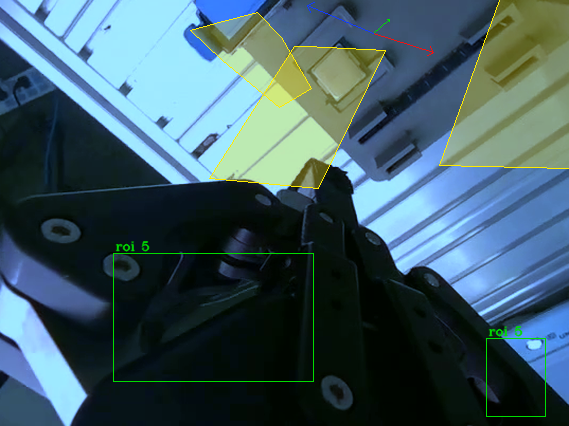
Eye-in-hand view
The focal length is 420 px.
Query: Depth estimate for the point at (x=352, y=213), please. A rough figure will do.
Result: ~136 mm
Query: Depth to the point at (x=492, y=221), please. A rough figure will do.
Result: ~403 mm
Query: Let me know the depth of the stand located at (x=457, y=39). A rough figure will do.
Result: ~313 mm
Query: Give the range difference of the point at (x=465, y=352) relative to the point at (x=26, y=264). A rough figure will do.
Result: ~33 mm
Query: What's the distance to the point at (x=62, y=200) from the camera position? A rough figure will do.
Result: ~83 mm
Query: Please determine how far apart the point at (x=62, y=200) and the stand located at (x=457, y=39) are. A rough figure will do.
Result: ~316 mm
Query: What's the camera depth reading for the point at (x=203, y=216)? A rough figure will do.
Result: ~99 mm
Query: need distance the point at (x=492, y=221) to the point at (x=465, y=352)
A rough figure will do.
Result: ~339 mm
